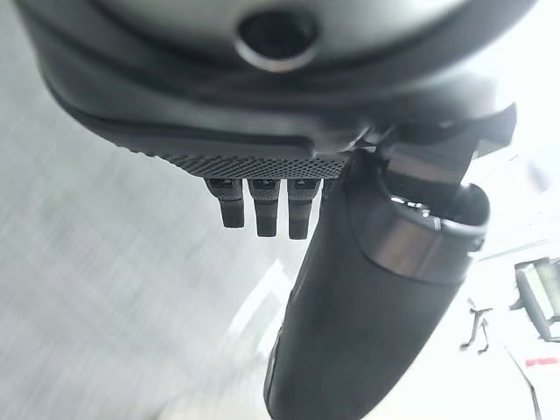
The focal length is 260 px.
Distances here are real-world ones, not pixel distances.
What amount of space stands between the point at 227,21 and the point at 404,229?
5.9cm

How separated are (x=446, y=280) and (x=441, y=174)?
0.029 metres

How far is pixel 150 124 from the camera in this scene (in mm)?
64

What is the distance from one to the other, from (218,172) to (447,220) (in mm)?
72

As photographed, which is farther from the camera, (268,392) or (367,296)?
(268,392)

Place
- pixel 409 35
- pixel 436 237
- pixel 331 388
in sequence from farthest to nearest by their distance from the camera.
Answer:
1. pixel 331 388
2. pixel 436 237
3. pixel 409 35

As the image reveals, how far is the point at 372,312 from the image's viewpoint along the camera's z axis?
0.081 m

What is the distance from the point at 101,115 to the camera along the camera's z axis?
0.061 m

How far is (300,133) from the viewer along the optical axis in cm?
6.4

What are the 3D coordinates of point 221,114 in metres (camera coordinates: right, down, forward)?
(-0.016, -0.024, 0.061)

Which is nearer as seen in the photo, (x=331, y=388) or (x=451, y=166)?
(x=451, y=166)

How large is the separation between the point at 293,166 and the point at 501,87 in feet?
0.178

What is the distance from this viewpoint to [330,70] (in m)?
0.052

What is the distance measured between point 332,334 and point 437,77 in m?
0.075

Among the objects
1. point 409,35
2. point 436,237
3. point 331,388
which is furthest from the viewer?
point 331,388

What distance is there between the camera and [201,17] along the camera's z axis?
4.4 cm

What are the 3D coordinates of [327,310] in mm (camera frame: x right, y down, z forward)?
(11, 28, 85)

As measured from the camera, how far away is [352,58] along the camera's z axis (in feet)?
0.164

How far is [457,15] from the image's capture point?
0.043 metres

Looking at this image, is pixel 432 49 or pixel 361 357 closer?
pixel 432 49

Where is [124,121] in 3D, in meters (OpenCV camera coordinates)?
(-0.039, -0.024, 0.063)

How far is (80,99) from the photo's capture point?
0.057 m
